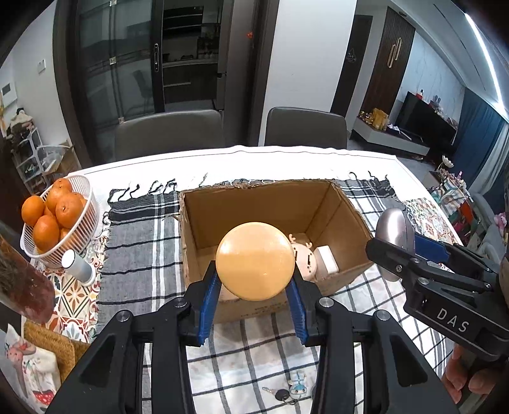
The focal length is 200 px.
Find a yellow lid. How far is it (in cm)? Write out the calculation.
Pixel: (255, 260)
Edge pixels: (215, 261), (294, 261)
Span in the image = 294 - 215 = 79 px
Real span: about 3.8 cm
Depth = focal length * real span / span in the image = 200 * 3.8 / 79 = 9.6 cm
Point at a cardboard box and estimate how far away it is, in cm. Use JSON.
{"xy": [313, 210], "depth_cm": 34.2}
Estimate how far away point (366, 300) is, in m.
0.31
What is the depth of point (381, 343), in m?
0.05
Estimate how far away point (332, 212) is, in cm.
30.3
